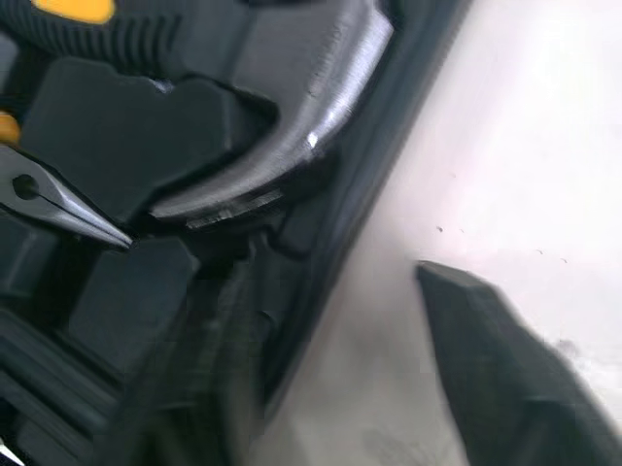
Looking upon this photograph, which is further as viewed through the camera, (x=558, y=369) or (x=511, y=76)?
(x=511, y=76)

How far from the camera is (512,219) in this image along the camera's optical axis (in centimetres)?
10.1

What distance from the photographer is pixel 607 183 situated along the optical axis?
9.7 cm

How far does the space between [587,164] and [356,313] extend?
0.07 metres

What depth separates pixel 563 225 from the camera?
9.8 centimetres

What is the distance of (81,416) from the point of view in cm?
10.6

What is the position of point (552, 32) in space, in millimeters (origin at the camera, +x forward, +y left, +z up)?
(105, -68, 56)

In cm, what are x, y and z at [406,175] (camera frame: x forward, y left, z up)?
(10.8, -2.7, 1.7)

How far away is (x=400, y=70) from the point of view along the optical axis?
9.7cm

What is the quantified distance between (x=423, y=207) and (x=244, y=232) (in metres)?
0.05

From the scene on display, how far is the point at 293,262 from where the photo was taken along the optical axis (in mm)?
97

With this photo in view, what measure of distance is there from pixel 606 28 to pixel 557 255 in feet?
0.21

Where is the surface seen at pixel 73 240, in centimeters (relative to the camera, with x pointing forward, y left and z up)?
(11.7, 7.3, -0.2)

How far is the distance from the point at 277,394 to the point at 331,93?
0.08 m

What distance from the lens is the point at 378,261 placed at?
0.348ft

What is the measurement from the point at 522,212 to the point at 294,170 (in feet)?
0.20

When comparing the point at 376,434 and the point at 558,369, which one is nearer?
the point at 558,369

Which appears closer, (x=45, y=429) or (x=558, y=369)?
(x=558, y=369)

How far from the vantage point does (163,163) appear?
0.11 m

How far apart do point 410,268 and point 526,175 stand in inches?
1.57

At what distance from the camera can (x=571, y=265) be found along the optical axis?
9.6 cm
